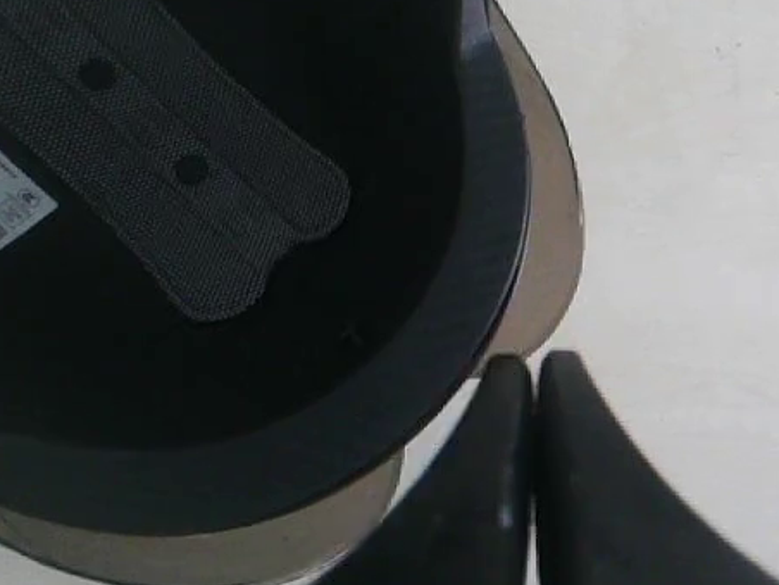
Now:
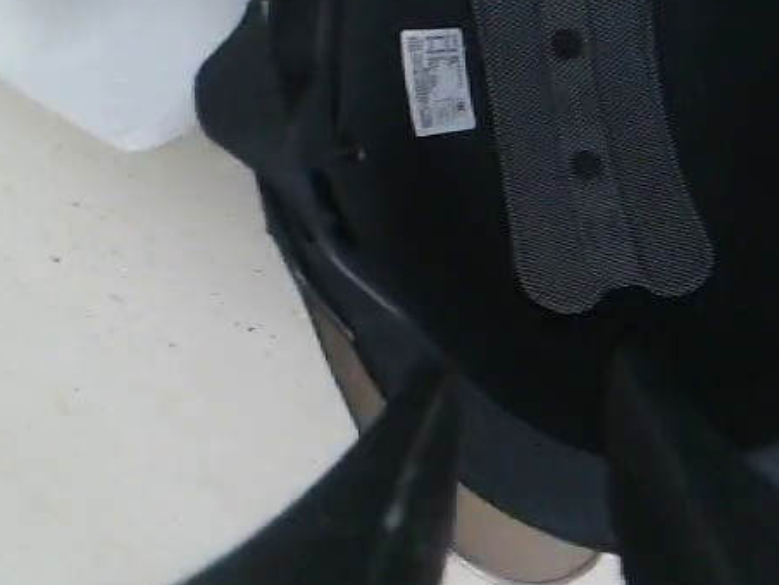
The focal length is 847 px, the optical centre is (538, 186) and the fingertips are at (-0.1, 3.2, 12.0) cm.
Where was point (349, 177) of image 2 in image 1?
out of view
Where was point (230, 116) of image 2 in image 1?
out of view
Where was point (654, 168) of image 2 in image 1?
[252, 130]
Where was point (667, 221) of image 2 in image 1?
[292, 170]
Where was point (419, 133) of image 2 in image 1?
out of view
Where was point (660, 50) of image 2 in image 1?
[189, 24]
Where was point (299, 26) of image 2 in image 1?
out of view
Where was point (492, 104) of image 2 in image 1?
[59, 174]
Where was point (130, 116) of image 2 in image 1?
out of view
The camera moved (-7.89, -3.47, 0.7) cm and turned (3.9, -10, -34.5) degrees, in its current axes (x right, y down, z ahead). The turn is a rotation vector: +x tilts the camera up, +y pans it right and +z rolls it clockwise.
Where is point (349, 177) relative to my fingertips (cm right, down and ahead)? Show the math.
Match in image 1: out of view, so can't triangulate
Estimated depth ≈ 25.8 cm
Right of the camera = (x − centre x) × depth ÷ focal length = (349 − 538) × 25.8 ÷ 847 = -5.8 cm
Down from the camera = (y − centre y) × depth ÷ focal length = (177 − 186) × 25.8 ÷ 847 = -0.3 cm
Offset = (right, down, depth) − fingertips = (-5.8, -0.3, 25.8) − (-0.1, 3.2, 12.0) = (-5.7, -3.5, 13.8) cm
Between the fingers? no
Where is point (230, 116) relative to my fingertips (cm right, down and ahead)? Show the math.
Match in image 1: out of view, so can't triangulate
Estimated depth ≈ 21.8 cm
Right of the camera = (x − centre x) × depth ÷ focal length = (230 − 538) × 21.8 ÷ 847 = -7.9 cm
Down from the camera = (y − centre y) × depth ÷ focal length = (116 − 186) × 21.8 ÷ 847 = -1.8 cm
Offset = (right, down, depth) − fingertips = (-7.9, -1.8, 21.8) − (-0.1, 3.2, 12.0) = (-7.8, -5.0, 9.8) cm
Between the fingers? no
